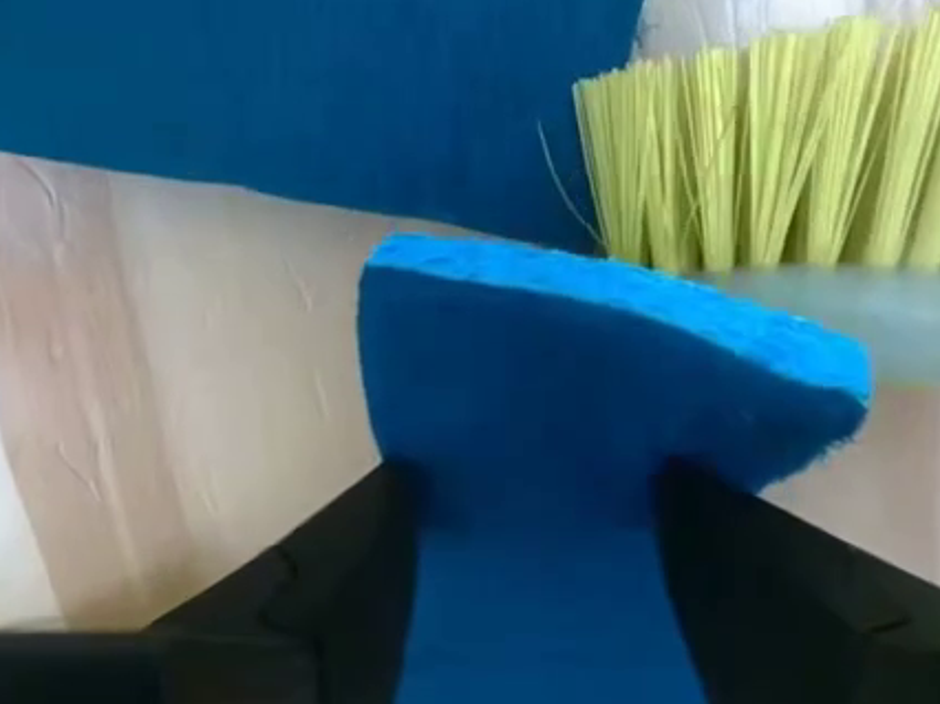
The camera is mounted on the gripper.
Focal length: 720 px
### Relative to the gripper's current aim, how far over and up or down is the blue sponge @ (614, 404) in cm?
0.9cm right; 1.7cm up.

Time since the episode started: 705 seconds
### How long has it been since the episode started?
705 seconds

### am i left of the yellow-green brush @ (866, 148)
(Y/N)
Y.

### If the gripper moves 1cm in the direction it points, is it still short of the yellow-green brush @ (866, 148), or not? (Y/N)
Y.

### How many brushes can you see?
There is one brush in view.

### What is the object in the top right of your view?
A brush with yellow-green bristles

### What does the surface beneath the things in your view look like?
It is a pale, wood-toned surface with light tan and pinkish-brown bands.

